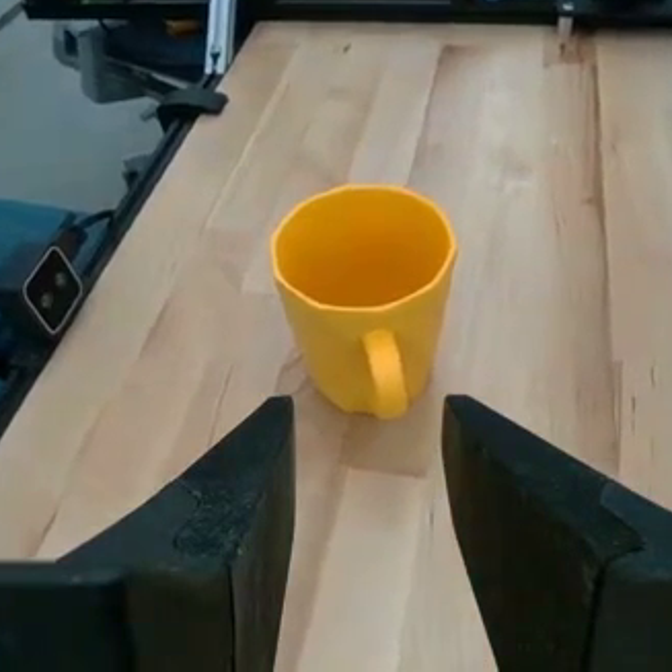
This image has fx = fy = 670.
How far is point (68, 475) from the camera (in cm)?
36.5
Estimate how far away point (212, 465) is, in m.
0.079
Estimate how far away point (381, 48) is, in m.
0.641
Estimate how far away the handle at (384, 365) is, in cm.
30.1
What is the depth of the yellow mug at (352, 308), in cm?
35.3
